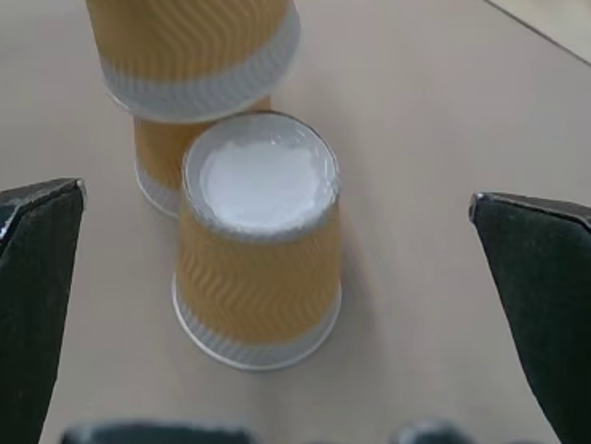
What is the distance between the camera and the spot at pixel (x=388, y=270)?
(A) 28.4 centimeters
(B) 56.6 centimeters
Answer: (A) 28.4 centimeters
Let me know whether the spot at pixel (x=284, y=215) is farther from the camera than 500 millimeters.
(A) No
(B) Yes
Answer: (A) No
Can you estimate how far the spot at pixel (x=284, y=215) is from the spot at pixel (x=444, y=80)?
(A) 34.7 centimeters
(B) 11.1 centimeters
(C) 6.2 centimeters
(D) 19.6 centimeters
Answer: (D) 19.6 centimeters
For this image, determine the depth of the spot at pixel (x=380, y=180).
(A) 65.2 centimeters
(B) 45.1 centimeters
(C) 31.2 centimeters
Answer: (C) 31.2 centimeters
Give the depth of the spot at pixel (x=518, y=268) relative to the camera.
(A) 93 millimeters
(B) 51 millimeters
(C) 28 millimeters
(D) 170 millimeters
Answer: (A) 93 millimeters
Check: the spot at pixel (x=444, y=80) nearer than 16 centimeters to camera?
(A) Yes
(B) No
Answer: (B) No
